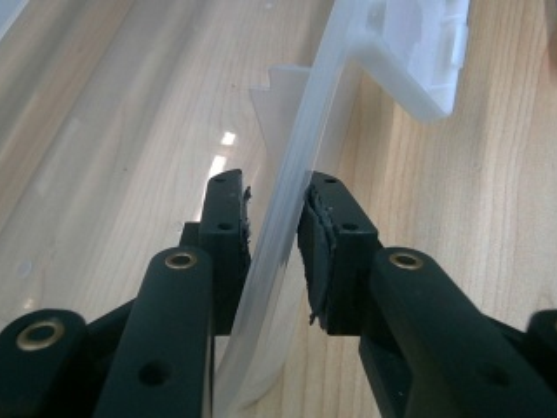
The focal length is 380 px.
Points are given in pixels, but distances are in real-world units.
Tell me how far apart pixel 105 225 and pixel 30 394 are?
16.6cm

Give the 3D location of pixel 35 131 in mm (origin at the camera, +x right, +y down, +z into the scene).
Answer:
(-160, -51, 235)

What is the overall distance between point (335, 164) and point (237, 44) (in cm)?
10.8

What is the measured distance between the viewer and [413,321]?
0.062m

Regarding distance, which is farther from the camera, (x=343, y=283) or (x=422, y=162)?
(x=422, y=162)

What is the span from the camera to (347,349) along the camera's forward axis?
0.161m

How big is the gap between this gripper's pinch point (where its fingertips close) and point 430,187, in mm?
103

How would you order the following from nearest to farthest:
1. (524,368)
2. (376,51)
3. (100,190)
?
(524,368)
(376,51)
(100,190)

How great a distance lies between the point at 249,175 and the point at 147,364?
0.154 meters

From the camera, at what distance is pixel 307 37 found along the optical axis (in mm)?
233

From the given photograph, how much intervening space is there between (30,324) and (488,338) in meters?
0.072

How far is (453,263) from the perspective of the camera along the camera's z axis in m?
0.170

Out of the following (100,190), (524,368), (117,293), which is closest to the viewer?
(524,368)

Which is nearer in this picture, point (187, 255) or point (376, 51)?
point (187, 255)

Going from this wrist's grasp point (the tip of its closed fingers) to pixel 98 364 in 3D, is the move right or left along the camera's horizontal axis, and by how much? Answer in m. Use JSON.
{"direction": "left", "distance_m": 0.031}

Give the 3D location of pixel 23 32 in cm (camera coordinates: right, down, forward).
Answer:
(-20.0, -13.9, 27.8)

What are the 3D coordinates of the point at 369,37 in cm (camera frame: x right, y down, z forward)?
(2.3, -4.4, 9.9)

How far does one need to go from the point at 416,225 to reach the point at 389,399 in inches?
4.73

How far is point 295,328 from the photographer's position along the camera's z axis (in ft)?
0.548

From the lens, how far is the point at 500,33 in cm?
21.6

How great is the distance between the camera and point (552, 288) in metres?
0.162

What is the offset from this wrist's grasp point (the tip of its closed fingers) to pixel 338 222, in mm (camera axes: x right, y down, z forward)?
(13, 1, -28)

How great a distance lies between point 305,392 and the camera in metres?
0.157

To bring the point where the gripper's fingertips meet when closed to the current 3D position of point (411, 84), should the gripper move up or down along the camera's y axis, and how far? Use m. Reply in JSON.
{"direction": "up", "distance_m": 0.043}

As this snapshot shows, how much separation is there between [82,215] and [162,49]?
4.85 inches

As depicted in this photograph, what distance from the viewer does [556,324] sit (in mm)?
66
